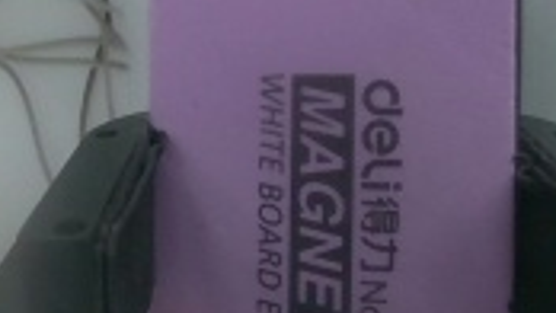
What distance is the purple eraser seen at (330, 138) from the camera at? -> Roughly 8.1 cm.
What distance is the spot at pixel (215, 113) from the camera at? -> Roughly 8.5 cm.
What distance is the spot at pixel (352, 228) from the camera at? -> Roughly 8.0 cm.
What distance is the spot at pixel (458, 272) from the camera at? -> Roughly 7.8 cm.
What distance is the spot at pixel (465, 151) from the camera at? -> Roughly 7.8 cm.
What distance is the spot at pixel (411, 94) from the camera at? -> Roughly 8.0 cm.
